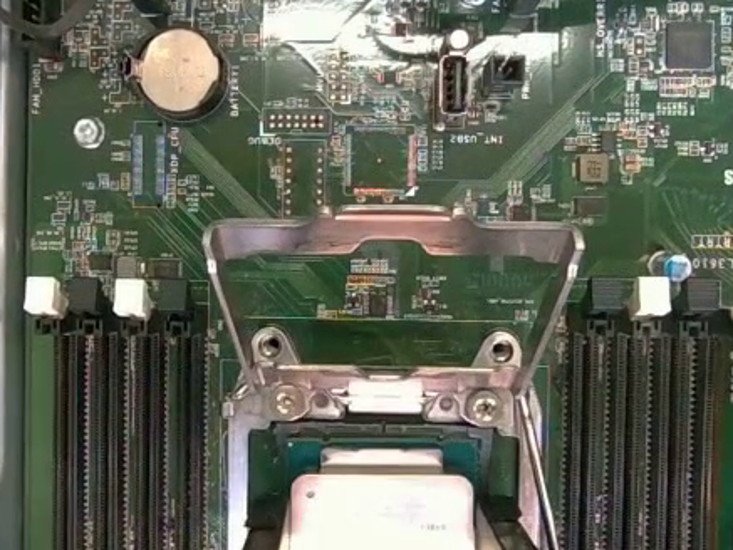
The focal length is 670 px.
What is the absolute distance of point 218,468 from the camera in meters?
0.162

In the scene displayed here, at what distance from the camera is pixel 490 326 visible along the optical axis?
162 mm

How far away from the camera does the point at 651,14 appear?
0.527 feet

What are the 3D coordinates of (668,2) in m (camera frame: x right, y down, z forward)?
(0.073, -0.066, 0.160)

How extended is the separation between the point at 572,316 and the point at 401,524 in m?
0.063

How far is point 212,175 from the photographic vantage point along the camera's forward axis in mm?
162

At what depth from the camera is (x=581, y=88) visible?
0.161 meters

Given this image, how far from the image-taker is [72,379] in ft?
0.529

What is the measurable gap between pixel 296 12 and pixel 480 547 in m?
0.134

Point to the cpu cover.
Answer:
[389, 242]

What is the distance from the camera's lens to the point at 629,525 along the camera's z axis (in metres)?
0.160

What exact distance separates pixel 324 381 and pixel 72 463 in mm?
67

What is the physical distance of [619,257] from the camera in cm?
16.2

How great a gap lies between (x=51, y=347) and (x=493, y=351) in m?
0.108

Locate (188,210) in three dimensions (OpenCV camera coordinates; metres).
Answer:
(-0.044, -0.016, 0.162)
